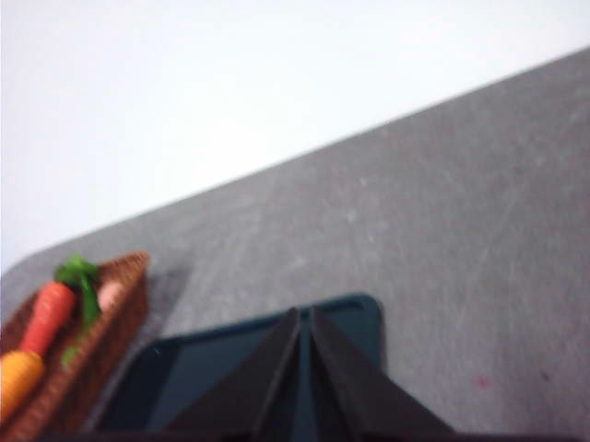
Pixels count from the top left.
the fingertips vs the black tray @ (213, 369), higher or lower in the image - higher
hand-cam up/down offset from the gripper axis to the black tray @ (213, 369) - 7.4 in down
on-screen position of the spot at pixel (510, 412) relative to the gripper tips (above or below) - below
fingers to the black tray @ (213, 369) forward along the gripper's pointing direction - 7.7 in
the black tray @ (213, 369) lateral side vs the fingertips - left
